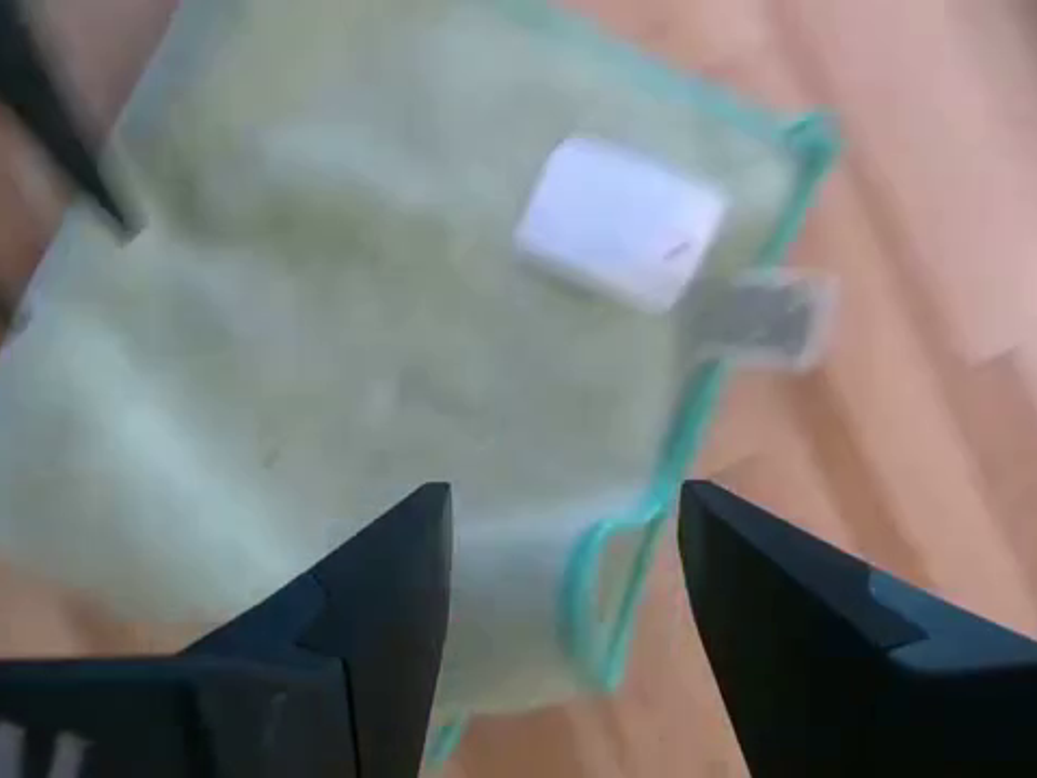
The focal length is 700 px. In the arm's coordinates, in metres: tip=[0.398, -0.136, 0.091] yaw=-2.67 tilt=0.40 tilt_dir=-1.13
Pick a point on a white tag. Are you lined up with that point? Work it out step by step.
White tag: at (621, 217)
Spot straight below the gripper: (534, 469)
Offset right in the picture ≈ 0.027 m
Offset up in the picture ≈ 0.074 m
Picture right, in the arm's axes = (cos(yaw), sin(yaw)) = (cos(-2.67), sin(-2.67)) = (-0.891, -0.454)
Picture up, in the arm's axes = (-sin(yaw), cos(yaw)) = (0.454, -0.891)
Move = offset right × picture right + offset up × picture up = 0.027 × (-0.891, -0.454) + 0.074 × (0.454, -0.891) = (0.010, -0.078) m
Goal = tip + move = (0.398, -0.136) + (0.010, -0.078) = (0.408, -0.214) m
Length of the move = √(0.010² + (-0.078)²) = 0.079 m
Lined up (within 0.02 m)? 0.079 ≥ 0.02, so no
